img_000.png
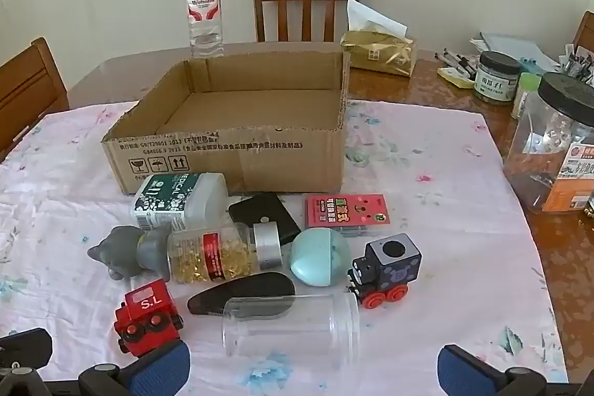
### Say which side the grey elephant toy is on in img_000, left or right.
Left

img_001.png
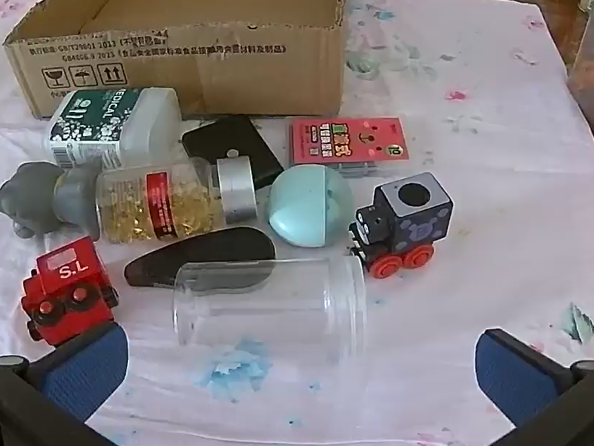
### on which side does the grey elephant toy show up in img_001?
Left

